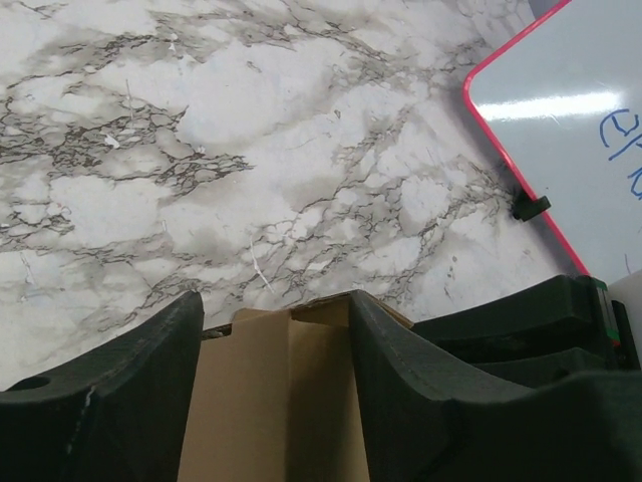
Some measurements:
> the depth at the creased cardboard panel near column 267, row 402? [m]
0.133 metres
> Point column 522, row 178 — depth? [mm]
462 millimetres
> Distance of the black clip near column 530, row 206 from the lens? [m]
0.457 metres
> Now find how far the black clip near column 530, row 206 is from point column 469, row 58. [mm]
192 millimetres
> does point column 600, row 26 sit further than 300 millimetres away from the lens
yes
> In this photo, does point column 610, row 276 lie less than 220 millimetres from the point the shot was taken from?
no
